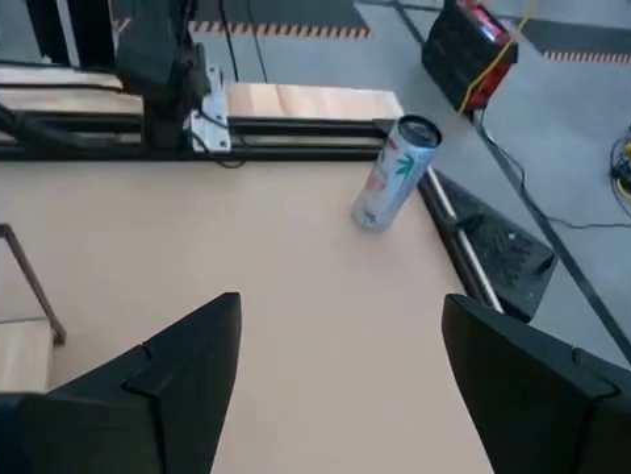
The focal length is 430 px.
> Quick one: depth of the spot at column 158, row 84? In inches, please.
By my estimate, the spot at column 158, row 84 is 17.7 inches from the camera.
> Looking at this photo, what's the depth of the spot at column 451, row 382? In inches, please.
The spot at column 451, row 382 has a depth from the camera of 19.2 inches.
> Let me know the depth of the spot at column 16, row 333. In inches, please.
The spot at column 16, row 333 sits 13.8 inches from the camera.
> whats closer to the camera the spot at column 326, row 111 or the spot at column 468, row 115
Weighing the spot at column 326, row 111 against the spot at column 468, row 115 for camera distance, the nearer is the spot at column 326, row 111.
> Quick check: how far is the spot at column 61, row 348 from the spot at column 16, row 333? In inches, please.
The distance separating the spot at column 61, row 348 and the spot at column 16, row 333 is roughly 2.1 inches.
> More than 40 inches between the camera and the spot at column 416, row 329? Return a boolean.
false
> From the camera's point of view, is the spot at column 61, row 348 more than 7.3 inches away? Return a boolean.
true
